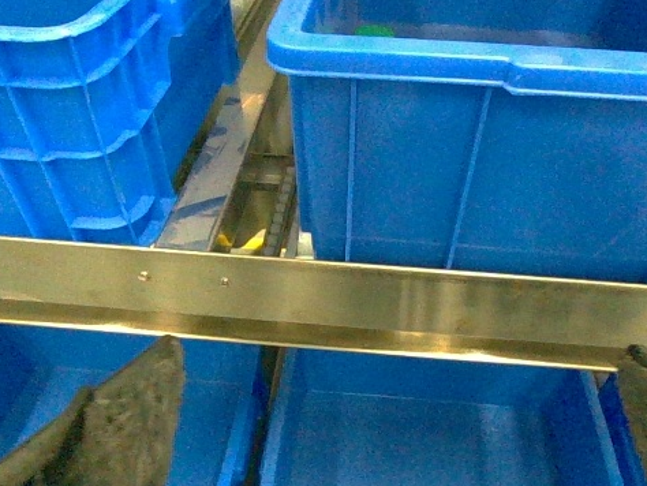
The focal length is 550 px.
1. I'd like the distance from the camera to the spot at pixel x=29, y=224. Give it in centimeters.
37 cm, roughly.
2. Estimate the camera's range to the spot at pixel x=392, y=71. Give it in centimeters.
Its depth is about 27 cm.
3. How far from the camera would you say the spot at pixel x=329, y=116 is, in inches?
It's roughly 12 in from the lens.
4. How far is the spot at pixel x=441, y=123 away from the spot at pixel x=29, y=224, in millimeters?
Just about 277 mm.
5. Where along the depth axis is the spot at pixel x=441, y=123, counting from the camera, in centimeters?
Maybe 29 cm.
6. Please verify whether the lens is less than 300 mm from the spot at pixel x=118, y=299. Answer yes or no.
No.
